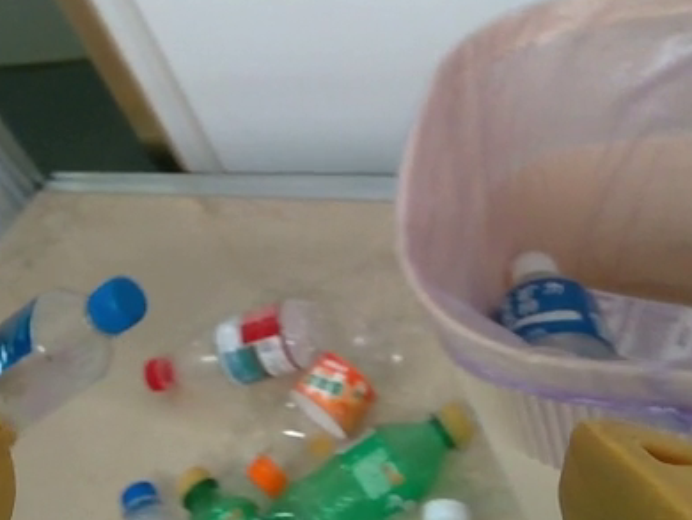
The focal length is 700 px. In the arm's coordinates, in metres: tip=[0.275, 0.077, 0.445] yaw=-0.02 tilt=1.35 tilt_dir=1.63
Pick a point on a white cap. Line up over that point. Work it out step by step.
White cap: at (440, 513)
Going straight down, the gripper lands: below the image
Error right in the image ~ -0.023 m
Error up in the image ~ 0.173 m
Image right, in the arm's axes = (cos(yaw), sin(yaw)) = (cos(-0.02), sin(-0.02)) = (1.000, -0.020)
Image up, in the arm's axes = (-sin(yaw), cos(yaw)) = (0.020, 1.000)
Move = error right * image right + error up * image up = -0.023 * (1.000, -0.020) + 0.173 * (0.020, 1.000) = (-0.020, 0.173) m
New position = tip + move = (0.275, 0.077) + (-0.020, 0.173) = (0.255, 0.250) m
Length of the move = sqrt((-0.020)**2 + 0.173**2) = 0.174 m
Lined up before the move (within 0.02 m)? 0.174 >= 0.02, so no
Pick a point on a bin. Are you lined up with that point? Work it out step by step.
Bin: at (650, 132)
Going straight down, the gripper lands: below the image
Error right in the image ~ 0.159 m
Error up in the image ~ 0.306 m
Image right, in the arm's axes = (cos(yaw), sin(yaw)) = (cos(-0.02), sin(-0.02)) = (1.000, -0.020)
Image up, in the arm's axes = (-sin(yaw), cos(yaw)) = (0.020, 1.000)
Move = error right * image right + error up * image up = 0.159 * (1.000, -0.020) + 0.306 * (0.020, 1.000) = (0.165, 0.303) m
New position = tip + move = (0.275, 0.077) + (0.165, 0.303) = (0.440, 0.380) m
Length of the move = sqrt(0.165**2 + 0.303**2) = 0.345 m
Lined up (within 0.02 m)? 0.345 >= 0.02, so no
